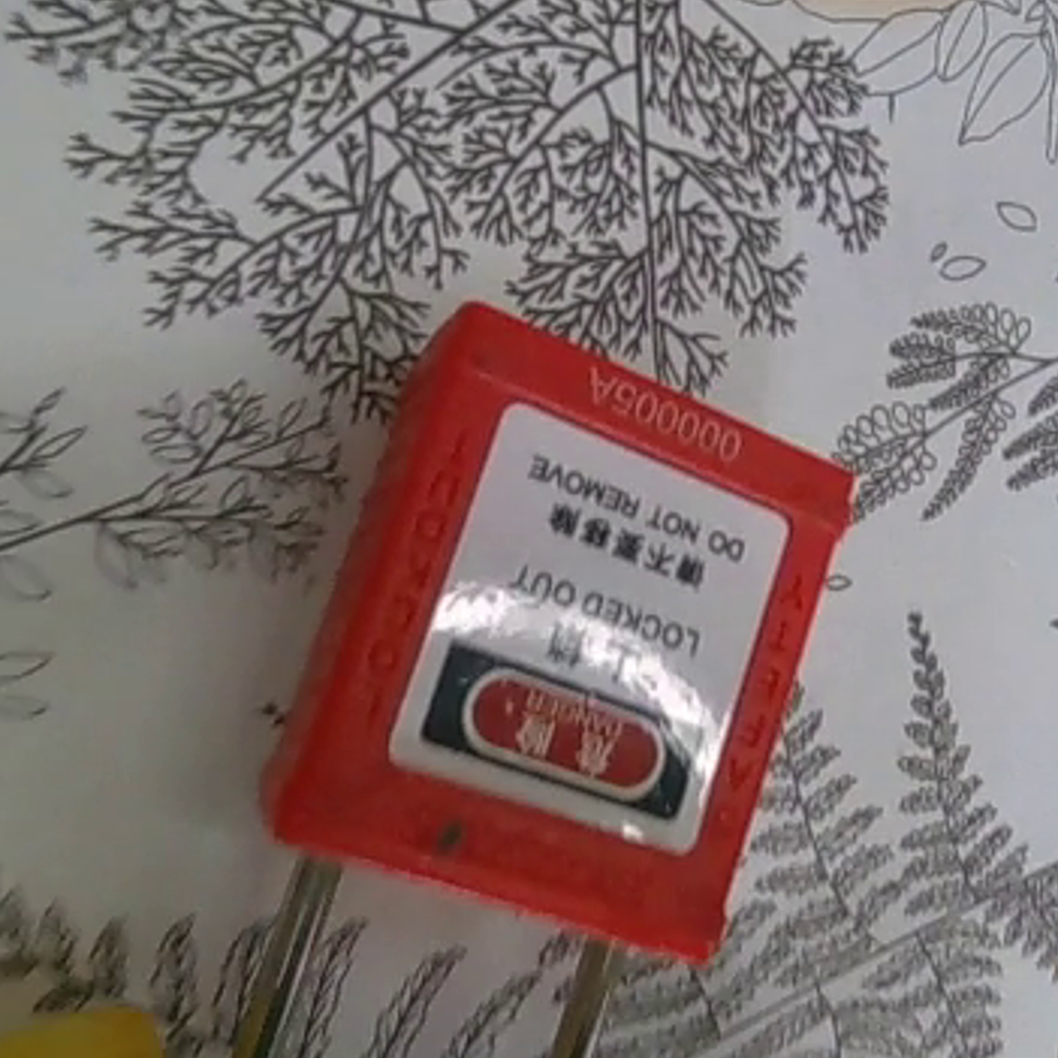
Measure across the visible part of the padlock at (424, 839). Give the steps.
True size ≈ 4.1 cm
Edges: (264, 781), (715, 945)
Apparent size = √((715 − 264)² + (945 − 781)²) = 480 px
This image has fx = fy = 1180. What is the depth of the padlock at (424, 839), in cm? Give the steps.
Distance from the camera = focal length × true size ÷ apparent size = 1180 × 4.1 ÷ 480 = 10.1 cm
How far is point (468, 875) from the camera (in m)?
0.094
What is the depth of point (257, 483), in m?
0.106
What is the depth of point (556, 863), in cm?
9.6
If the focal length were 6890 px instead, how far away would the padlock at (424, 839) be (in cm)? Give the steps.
Distance from the camera = focal length × true size ÷ apparent size = 6890 × 4.1 ÷ 480 = 58.9 cm
